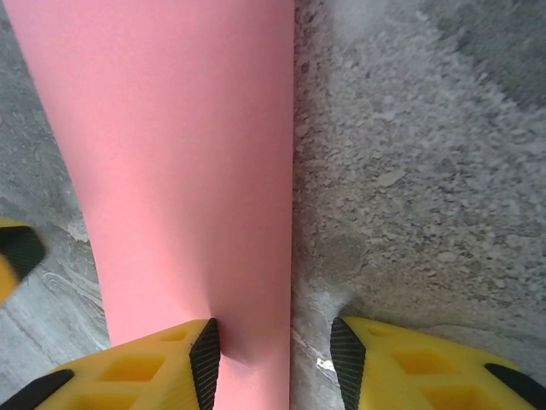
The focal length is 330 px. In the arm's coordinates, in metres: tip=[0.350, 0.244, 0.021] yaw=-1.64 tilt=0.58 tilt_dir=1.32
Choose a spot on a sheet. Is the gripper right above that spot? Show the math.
Sheet: at (171, 154)
Where the gripper would land: (289, 318)
Error right in the picture ≈ -0.036 m
Error up in the picture ≈ 0.048 m
Picture right, in the arm's axes = (cos(yaw), sin(yaw)) = (cos(-1.64), sin(-1.64)) = (-0.069, -0.998)
Picture up, in the arm's axes = (-sin(yaw), cos(yaw)) = (0.998, -0.069)
Move = error right × picture right + error up × picture up = -0.036 × (-0.069, -0.998) + 0.048 × (0.998, -0.069) = (0.050, 0.033) m
Goal = tip + move = (0.350, 0.244) + (0.050, 0.033) = (0.400, 0.277) m
Distance to move = √(0.050² + 0.033²) = 0.060 m
Lined up (within 0.02 m)? 0.060 ≥ 0.02, so no
